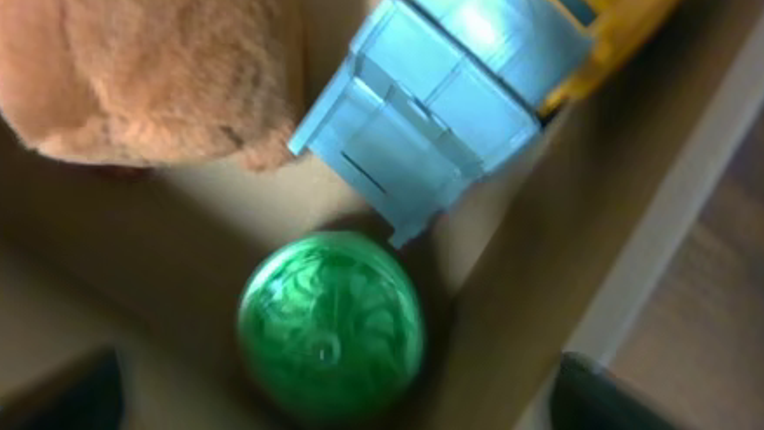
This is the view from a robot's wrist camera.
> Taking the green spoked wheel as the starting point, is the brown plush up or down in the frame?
Up.
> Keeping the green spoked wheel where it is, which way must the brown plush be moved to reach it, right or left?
Right.
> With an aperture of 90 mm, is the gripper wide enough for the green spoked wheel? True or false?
True.
